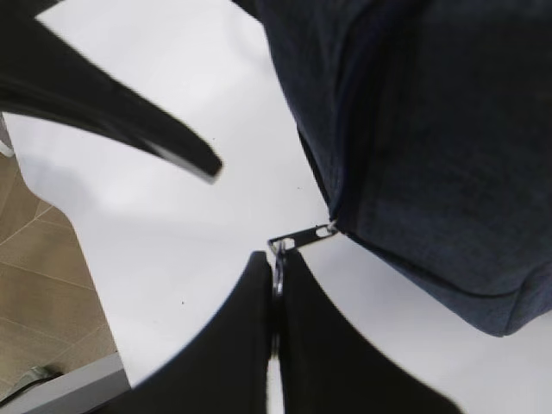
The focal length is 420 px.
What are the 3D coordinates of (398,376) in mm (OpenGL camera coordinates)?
(18, -28, -65)

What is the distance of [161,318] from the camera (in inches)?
9.80

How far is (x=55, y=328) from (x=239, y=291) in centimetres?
141.6

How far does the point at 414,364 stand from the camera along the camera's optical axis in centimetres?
19.9

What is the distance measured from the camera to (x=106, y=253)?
0.276 meters

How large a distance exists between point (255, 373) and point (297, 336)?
0.55 inches

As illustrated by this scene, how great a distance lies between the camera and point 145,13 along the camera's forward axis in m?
0.335

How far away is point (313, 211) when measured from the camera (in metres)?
0.238

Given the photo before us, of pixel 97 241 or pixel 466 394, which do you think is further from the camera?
pixel 97 241

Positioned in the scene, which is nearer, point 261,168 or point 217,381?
point 217,381

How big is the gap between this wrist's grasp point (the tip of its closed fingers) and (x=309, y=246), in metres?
0.114

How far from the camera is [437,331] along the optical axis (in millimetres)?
200

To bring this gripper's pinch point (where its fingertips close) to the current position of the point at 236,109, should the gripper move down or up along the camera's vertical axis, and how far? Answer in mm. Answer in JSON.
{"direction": "up", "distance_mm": 79}

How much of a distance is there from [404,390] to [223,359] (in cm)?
2.8

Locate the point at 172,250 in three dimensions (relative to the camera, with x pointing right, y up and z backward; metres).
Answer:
(-0.065, -0.037, -0.261)

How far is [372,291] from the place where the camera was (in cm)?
21.5

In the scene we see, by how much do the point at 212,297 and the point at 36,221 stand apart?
1415 millimetres

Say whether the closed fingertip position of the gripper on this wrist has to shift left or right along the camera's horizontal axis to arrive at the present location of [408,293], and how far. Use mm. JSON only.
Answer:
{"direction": "right", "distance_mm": 65}

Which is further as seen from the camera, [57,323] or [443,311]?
[57,323]

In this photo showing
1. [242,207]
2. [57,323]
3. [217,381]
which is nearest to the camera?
[217,381]

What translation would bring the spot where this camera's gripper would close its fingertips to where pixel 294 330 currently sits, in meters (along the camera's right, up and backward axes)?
(0.004, -0.001, 0.041)

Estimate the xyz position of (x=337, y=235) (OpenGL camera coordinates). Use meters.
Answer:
(0.032, -0.024, -0.229)

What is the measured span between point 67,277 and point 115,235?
3.925 feet

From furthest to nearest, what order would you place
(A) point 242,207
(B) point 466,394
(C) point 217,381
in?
(A) point 242,207, (B) point 466,394, (C) point 217,381

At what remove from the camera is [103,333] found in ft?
3.997

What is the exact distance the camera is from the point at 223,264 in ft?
0.809

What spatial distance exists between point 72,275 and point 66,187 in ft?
3.759
